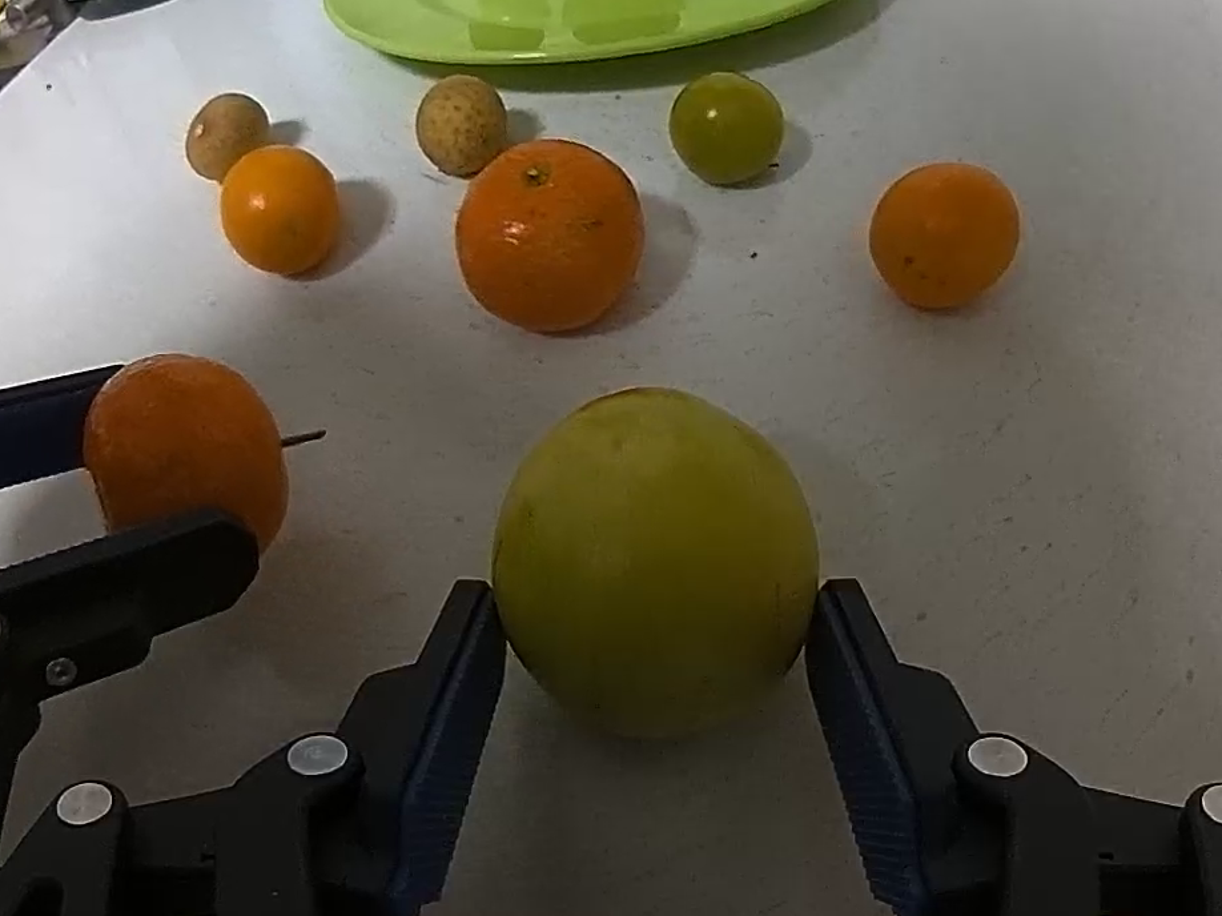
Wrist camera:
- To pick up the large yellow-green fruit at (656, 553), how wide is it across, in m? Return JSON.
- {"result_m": 0.048}
